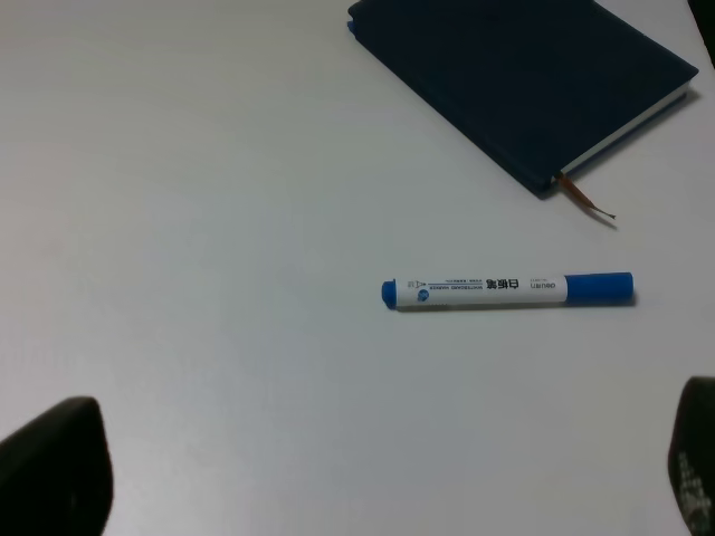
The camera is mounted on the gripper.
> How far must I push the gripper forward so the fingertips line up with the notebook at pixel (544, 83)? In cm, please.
roughly 38.2 centimetres
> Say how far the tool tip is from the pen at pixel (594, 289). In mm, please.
roughly 292 millimetres
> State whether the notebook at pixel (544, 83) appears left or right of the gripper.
right
